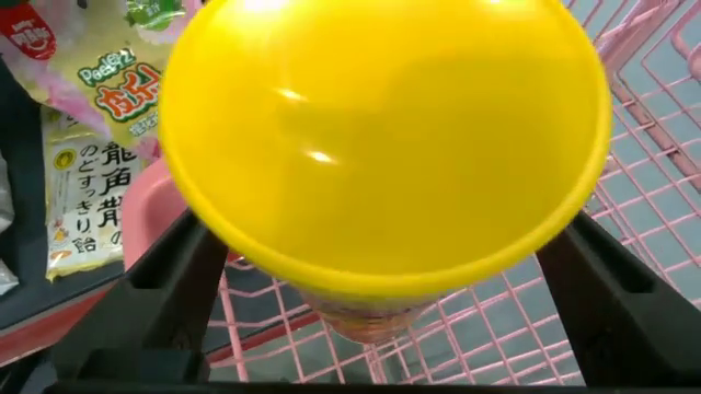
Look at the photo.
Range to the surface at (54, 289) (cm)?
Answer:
Roughly 39.7 cm
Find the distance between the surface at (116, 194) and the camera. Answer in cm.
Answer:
Roughly 40.2 cm
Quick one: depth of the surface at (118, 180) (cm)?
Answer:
Roughly 40.8 cm
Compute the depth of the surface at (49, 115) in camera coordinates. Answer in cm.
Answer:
Roughly 47.1 cm
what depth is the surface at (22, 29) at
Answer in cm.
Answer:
Roughly 27.1 cm
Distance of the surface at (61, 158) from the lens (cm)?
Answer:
Roughly 42.5 cm
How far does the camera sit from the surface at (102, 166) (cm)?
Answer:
Roughly 41.7 cm
